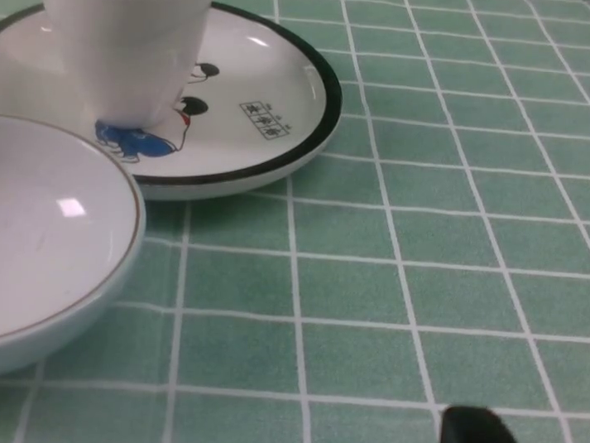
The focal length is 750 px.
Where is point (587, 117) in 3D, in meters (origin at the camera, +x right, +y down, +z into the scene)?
(0.179, -0.064, 0.473)

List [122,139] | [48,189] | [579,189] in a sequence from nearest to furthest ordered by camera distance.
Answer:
[48,189] → [122,139] → [579,189]

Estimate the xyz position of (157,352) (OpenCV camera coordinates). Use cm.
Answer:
(-5.2, 5.0, 28.3)

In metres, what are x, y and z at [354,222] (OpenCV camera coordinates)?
(0.029, 0.000, 0.362)

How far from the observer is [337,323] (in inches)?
12.15

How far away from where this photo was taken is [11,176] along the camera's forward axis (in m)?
0.310

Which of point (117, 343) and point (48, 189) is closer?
point (117, 343)

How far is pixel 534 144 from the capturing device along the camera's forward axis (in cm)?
44.0

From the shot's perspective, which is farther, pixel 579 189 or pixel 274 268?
pixel 579 189

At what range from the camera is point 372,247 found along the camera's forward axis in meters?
0.349

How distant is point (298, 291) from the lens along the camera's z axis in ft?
1.047

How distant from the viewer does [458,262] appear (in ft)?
1.147

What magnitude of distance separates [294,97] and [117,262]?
194mm

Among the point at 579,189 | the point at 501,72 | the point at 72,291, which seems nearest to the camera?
the point at 72,291

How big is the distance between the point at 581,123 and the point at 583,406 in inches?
8.87

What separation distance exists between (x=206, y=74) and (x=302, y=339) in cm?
19.7

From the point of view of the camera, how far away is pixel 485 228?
14.69 inches

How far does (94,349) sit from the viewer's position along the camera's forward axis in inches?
11.01

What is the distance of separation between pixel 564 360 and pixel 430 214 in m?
0.099

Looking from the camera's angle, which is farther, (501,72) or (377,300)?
(501,72)

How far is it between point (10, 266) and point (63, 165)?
0.046 m

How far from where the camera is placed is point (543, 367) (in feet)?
1.008

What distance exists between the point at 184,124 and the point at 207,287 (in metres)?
0.113
